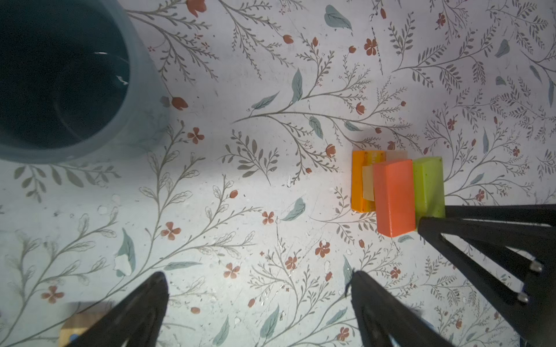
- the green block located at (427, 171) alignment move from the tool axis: 14.6cm to the right, then 1.2cm up
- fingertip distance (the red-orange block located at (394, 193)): 13.9cm
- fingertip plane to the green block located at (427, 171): 8.9cm
